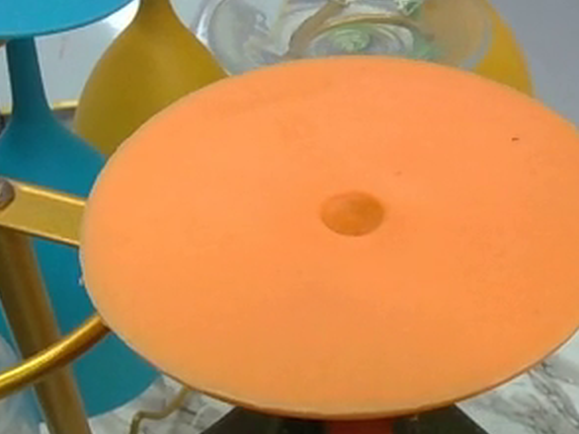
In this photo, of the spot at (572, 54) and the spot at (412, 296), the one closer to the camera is the spot at (412, 296).
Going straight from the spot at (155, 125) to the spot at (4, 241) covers six centimetres.
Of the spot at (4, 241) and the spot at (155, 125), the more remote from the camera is the spot at (4, 241).
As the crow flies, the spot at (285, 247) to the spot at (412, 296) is two centimetres.
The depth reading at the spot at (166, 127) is twelve centimetres.
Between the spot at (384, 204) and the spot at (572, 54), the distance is sixty-two centimetres.
